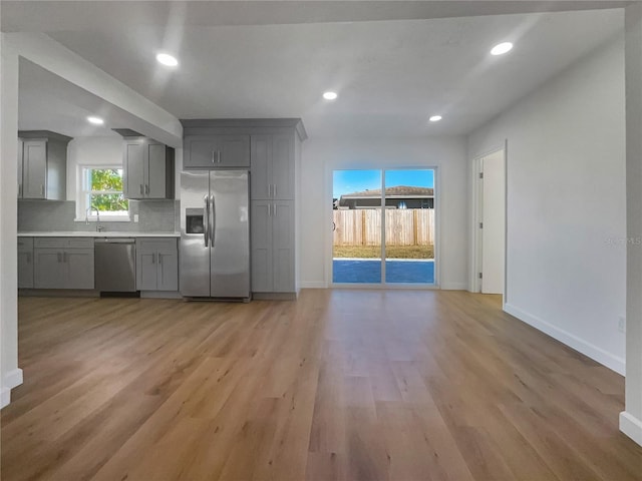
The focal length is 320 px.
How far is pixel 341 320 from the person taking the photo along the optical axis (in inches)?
140

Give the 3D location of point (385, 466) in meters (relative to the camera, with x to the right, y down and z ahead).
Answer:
(0.28, 0.96, 1.36)

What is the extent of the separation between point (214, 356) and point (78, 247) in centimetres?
347

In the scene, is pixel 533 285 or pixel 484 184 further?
pixel 484 184

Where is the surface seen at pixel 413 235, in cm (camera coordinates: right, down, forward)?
(178, -9, 612)

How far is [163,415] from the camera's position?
1737mm

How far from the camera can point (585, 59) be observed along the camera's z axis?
2.62m

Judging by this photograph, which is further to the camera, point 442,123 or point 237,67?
point 442,123

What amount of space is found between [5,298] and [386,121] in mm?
4253

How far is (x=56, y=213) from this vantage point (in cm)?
534

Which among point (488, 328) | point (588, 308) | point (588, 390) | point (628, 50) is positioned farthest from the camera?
point (488, 328)

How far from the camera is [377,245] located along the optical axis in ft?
18.9

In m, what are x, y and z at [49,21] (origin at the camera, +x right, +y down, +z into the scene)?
(-1.44, -1.16, 1.69)

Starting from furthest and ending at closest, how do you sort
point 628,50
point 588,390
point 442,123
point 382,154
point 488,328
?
point 382,154 → point 442,123 → point 488,328 → point 588,390 → point 628,50

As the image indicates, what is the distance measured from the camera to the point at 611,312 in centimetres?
239

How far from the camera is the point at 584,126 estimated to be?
2.65m

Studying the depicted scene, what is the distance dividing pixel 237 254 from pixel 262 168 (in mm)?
1257

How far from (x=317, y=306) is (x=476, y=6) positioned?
11.2 feet

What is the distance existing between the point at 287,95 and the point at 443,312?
10.2 ft

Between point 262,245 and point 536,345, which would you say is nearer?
point 536,345

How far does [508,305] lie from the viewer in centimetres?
386

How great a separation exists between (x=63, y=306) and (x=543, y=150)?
5.94m

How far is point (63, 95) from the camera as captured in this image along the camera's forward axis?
2.86 meters
